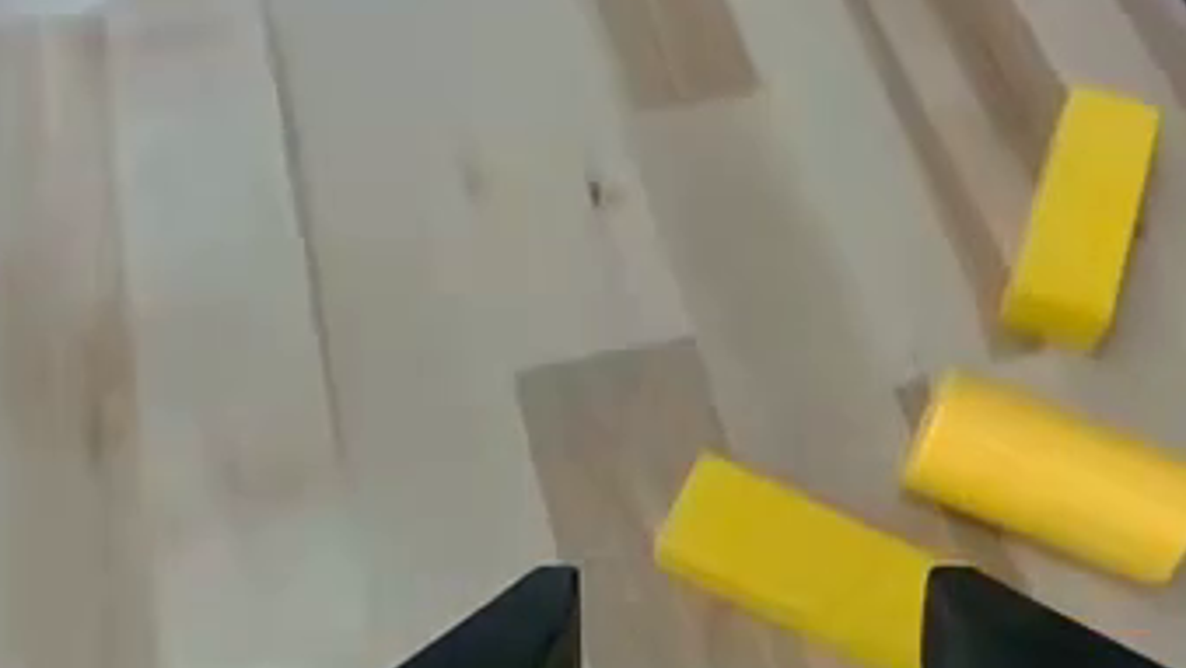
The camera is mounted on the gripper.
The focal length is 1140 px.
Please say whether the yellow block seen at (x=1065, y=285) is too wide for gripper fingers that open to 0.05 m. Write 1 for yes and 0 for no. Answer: 0
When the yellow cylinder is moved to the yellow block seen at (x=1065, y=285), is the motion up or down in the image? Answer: up
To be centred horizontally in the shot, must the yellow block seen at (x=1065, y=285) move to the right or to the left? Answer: left
